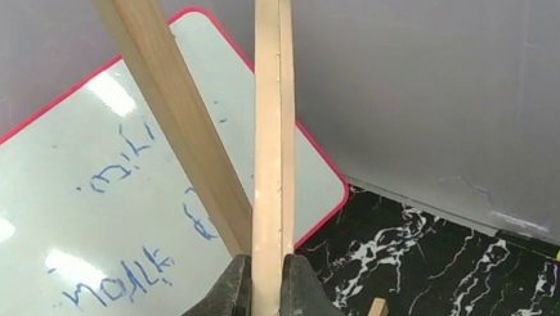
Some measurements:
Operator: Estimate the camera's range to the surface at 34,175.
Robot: 23.3 in
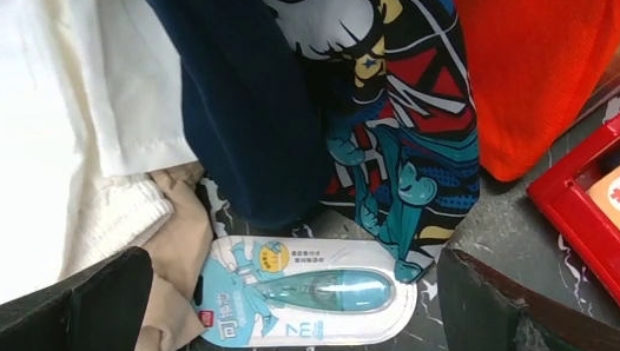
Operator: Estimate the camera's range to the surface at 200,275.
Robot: 14.7 in
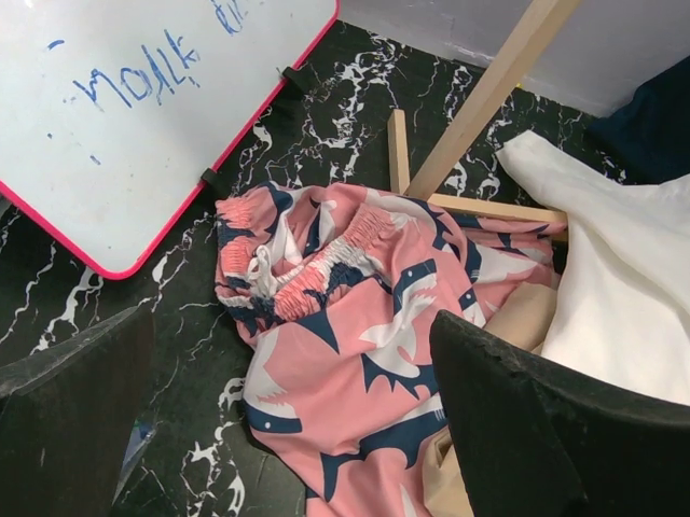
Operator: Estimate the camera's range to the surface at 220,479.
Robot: 13.2 in
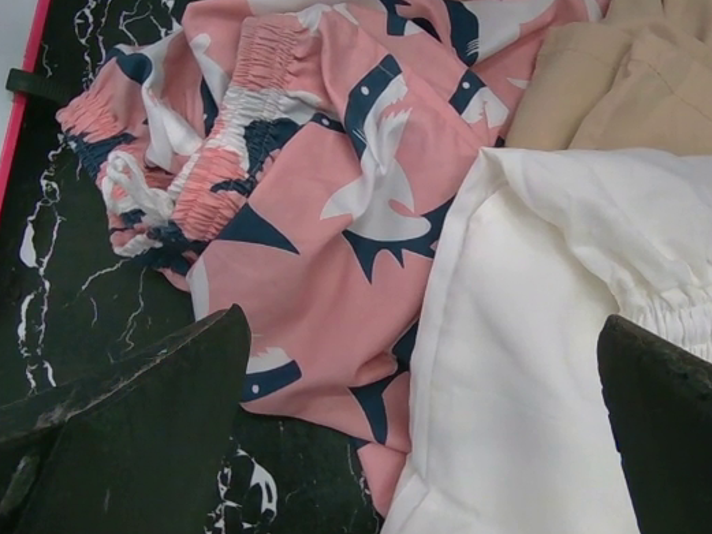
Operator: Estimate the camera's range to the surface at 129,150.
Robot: 13.9 in
